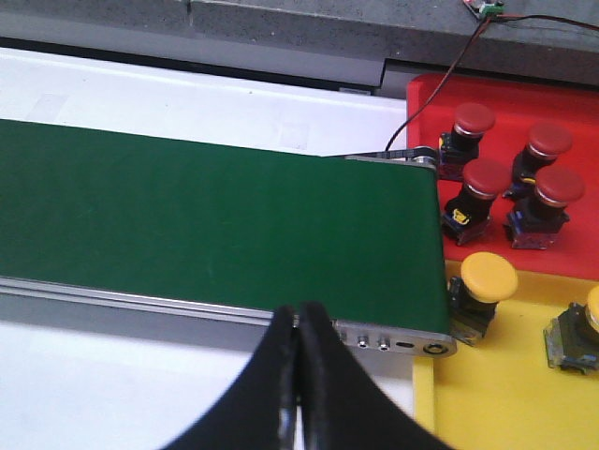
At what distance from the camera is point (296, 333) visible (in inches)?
3.77

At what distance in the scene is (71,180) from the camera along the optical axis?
36.5 centimetres

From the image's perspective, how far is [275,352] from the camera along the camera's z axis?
3.44 inches

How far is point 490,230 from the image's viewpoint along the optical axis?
1.426ft

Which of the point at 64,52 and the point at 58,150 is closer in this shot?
the point at 58,150

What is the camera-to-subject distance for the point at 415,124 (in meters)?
0.483

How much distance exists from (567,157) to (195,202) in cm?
40.5

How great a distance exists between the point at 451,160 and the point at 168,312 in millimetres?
301

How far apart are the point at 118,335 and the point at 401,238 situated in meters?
0.230

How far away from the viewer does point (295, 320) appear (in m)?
0.103

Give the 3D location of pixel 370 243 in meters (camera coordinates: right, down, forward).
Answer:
(0.054, 0.021, 0.338)

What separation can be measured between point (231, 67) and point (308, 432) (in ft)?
1.799

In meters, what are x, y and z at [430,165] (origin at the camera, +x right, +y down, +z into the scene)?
(0.113, -0.041, 0.391)

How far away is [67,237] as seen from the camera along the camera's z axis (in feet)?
1.087

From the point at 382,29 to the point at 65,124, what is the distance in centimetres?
35.7

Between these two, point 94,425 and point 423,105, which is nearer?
point 94,425

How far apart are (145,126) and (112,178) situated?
161 millimetres

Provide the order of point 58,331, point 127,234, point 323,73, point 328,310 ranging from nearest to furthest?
point 328,310, point 127,234, point 58,331, point 323,73

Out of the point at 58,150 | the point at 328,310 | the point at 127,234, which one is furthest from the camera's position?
the point at 58,150

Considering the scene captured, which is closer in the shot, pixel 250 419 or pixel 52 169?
pixel 250 419

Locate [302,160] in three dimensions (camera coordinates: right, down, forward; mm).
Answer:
(5, -45, 387)

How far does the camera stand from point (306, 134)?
514 millimetres

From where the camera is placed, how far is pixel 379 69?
54.3 centimetres
